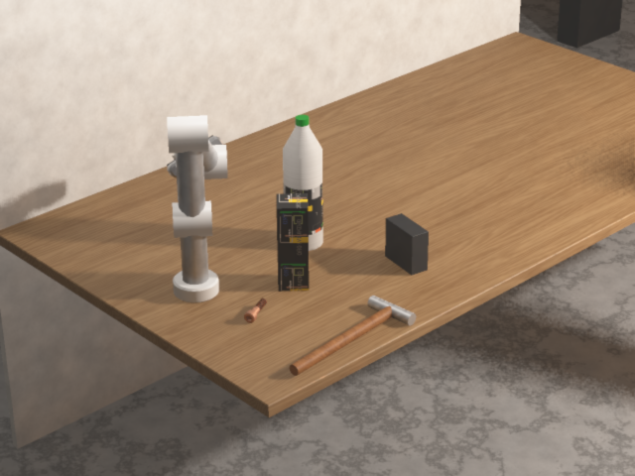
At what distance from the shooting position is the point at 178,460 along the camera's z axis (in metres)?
3.804

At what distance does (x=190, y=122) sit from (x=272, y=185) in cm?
69.1

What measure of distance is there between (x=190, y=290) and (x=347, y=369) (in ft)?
1.344

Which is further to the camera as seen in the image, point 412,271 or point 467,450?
point 467,450

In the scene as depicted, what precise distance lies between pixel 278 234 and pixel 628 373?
1325 millimetres

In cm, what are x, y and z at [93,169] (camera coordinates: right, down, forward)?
(-53.8, -16.6, 369.9)

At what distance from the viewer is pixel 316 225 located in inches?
135.88

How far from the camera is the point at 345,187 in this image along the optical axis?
374.6cm

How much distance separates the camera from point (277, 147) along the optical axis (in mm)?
3951

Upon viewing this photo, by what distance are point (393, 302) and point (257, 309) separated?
11.52 inches

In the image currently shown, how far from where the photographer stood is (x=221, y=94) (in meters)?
3.904

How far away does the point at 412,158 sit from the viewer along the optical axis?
3.889 m

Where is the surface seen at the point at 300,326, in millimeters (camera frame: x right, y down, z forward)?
(-36, 184, 3190)

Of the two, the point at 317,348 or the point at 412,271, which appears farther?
the point at 412,271

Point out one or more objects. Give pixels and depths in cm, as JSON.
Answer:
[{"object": "bolt", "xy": [254, 311], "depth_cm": 320.0}, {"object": "box", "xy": [407, 244], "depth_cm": 335.1}]

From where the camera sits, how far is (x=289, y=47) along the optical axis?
401.0 centimetres

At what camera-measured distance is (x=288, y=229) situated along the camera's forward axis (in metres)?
3.243
